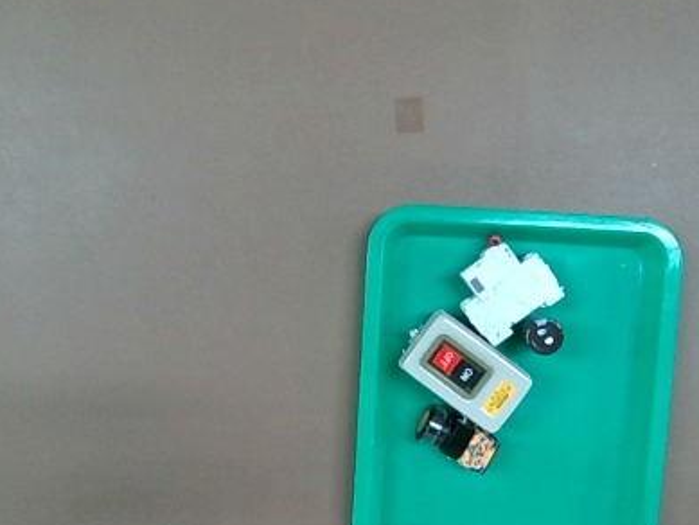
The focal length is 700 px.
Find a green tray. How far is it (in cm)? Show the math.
Position in the image: (563, 506)
Edges: (360, 393), (667, 412)
Size in pixels = sqrt((667 - 360)^2 + (412 - 393)^2) = 308 px
Real size ≈ 26.2 cm
Depth = focal length * real size / size in pixels = 700 * 26.2 / 308 = 59.5 cm
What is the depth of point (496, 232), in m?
0.595
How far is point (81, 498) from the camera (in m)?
0.637
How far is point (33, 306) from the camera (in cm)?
62.1
